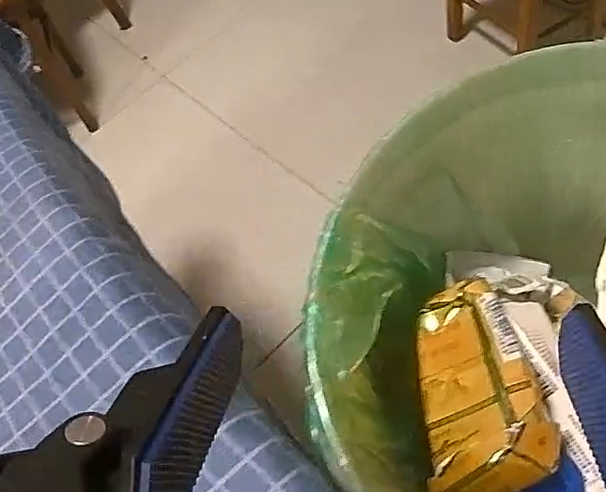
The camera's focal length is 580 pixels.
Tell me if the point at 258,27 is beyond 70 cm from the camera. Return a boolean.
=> true
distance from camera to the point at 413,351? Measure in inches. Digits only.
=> 9.7
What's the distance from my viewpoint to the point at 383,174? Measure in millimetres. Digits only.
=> 217
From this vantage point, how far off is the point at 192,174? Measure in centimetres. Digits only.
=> 120.6
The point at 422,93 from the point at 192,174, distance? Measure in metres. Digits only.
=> 0.519
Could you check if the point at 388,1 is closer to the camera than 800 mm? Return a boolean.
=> false
